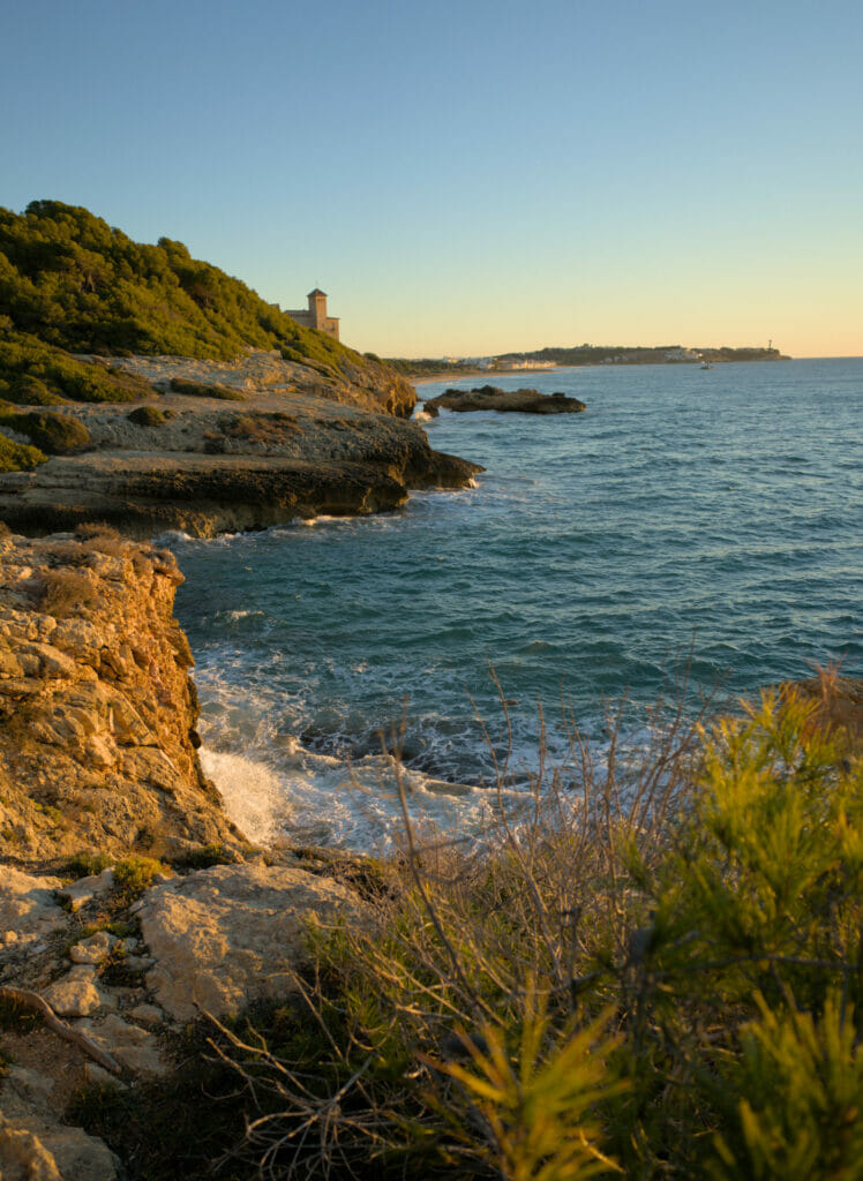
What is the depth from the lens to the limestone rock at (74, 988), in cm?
351.8
